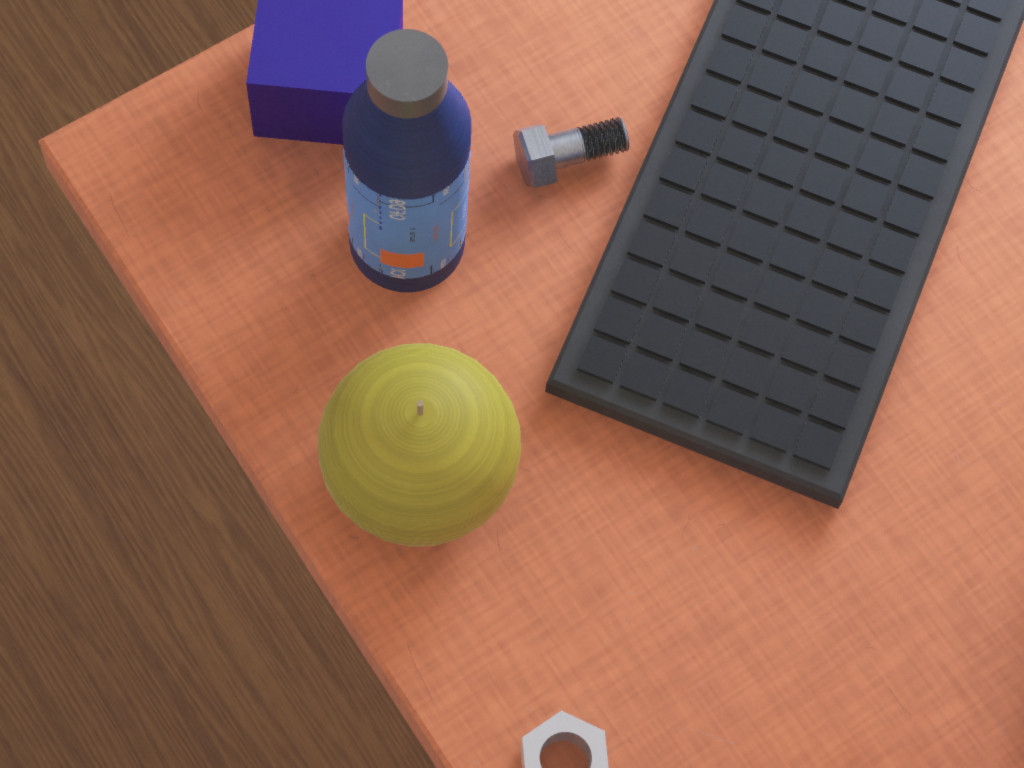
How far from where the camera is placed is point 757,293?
0.937 metres

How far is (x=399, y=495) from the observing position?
2.781 feet

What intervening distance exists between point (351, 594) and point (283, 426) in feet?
0.253

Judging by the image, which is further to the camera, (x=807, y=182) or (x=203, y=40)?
(x=203, y=40)

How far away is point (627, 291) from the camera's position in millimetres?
932

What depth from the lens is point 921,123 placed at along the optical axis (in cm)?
96.9

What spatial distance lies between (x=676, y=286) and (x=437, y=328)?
0.102 metres

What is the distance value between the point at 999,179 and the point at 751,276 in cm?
12.8

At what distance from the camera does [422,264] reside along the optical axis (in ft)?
3.019

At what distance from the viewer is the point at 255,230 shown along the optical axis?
95.3 cm

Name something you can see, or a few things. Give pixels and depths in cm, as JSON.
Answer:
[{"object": "bottle", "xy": [407, 164], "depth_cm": 84.0}]

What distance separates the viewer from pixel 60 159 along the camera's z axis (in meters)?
0.961

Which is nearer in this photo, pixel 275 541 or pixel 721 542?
pixel 721 542

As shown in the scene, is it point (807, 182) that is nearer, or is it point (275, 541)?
point (807, 182)

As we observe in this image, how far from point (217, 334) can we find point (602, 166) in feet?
0.597

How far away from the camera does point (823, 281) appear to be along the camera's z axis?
3.074ft

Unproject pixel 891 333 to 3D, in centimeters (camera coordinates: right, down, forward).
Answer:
(15.8, -2.1, 93.3)

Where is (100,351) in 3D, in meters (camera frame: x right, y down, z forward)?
(-0.305, -0.024, 1.657)
